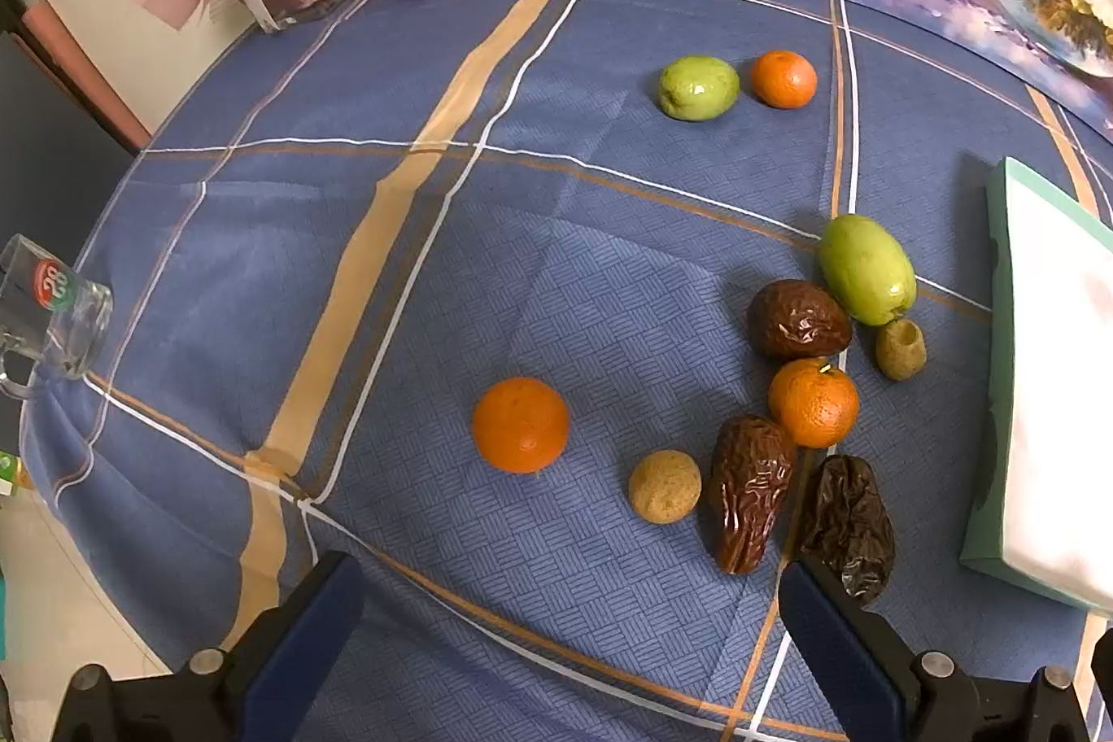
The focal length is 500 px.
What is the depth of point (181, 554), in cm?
20.3
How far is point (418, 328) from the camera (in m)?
0.219
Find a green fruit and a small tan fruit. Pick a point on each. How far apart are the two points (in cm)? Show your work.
Green fruit: at (868, 270), depth ~ 16.8 cm
Small tan fruit: at (665, 483), depth ~ 16.9 cm
Offset in the image plane ~ 11.8 cm
Depth offset = 16.9 - 16.8 = 0.1 cm
Straight-line distance = sqrt(offset in the image plane**2 + depth offset**2) = sqrt(11.8**2 + 0.1**2) = 11.8 cm
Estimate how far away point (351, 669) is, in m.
0.178
